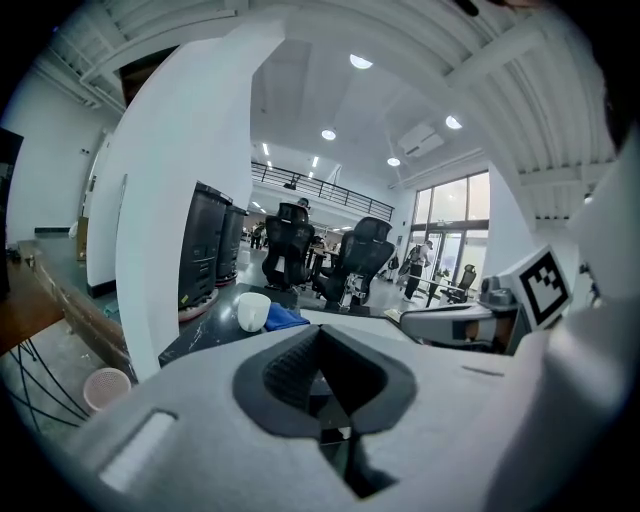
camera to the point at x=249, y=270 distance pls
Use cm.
~281.3 cm
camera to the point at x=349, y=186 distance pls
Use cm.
~622.0 cm
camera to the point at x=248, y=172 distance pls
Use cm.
~326.5 cm
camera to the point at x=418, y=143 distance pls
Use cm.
~395.3 cm
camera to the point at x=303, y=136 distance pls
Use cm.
~492.1 cm
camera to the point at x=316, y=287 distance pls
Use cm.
~144.8 cm
